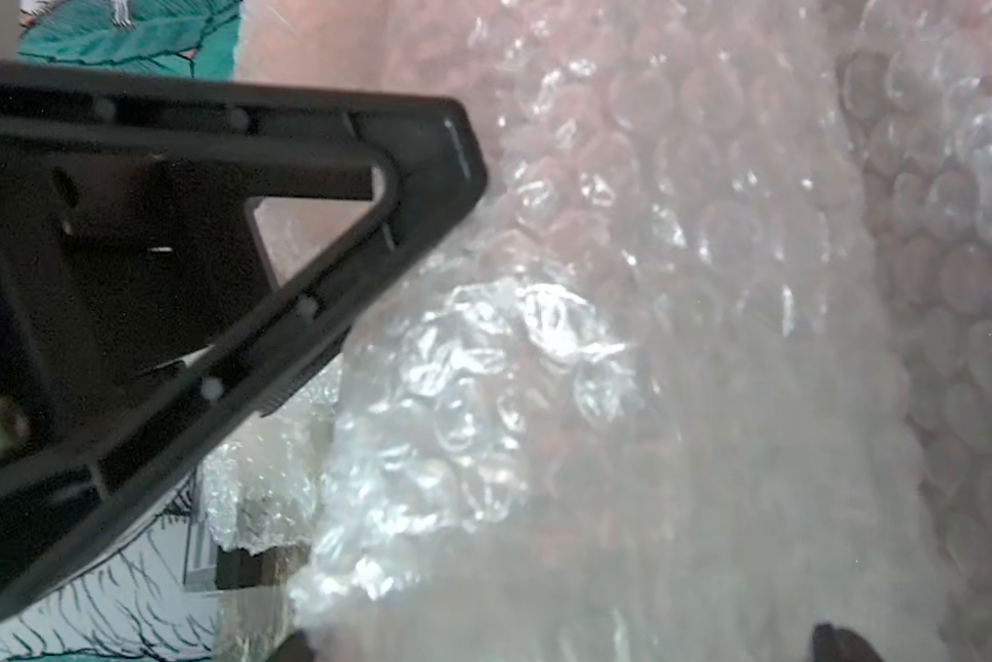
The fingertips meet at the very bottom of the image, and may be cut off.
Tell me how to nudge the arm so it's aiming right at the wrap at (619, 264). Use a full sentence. The sideways and vertical offset from the gripper's axis to the wrap at (619, 264) is 0.2 in right and 1.7 in up.
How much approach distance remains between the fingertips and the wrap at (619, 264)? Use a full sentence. Along the gripper's pointing direction, the wrap at (619, 264) lies ahead of the fingertips by 0.9 in.
